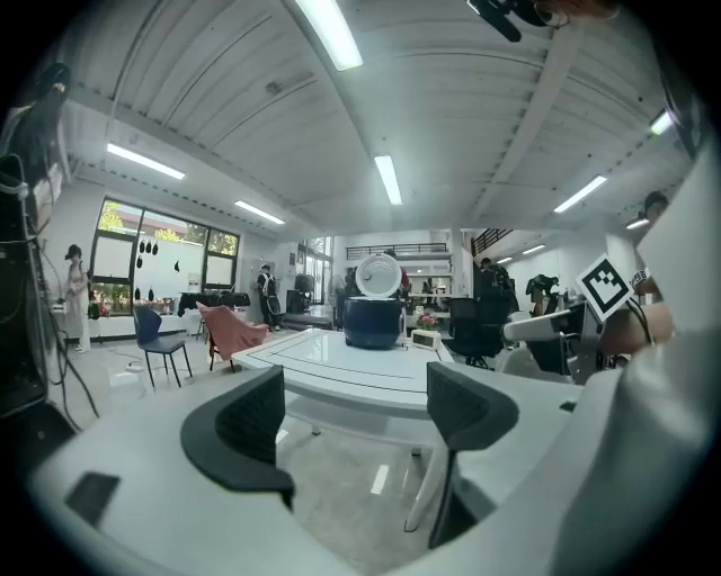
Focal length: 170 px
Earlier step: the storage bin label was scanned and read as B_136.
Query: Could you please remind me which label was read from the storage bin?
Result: The storage bin label was read as B_136.
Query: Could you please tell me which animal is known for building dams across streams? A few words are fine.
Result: The beaver
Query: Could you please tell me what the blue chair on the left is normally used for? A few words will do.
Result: Sitting on
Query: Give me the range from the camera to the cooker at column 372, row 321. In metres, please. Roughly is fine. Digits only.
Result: 0.7
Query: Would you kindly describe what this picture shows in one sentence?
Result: A wide fisheye view of a bright indoor workspace shows two dark gripper fingers in front of a white table holding a dark, round pot-like appliance with its lid open, with chairs and several people in the background.
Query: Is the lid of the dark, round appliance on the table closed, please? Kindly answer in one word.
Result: No
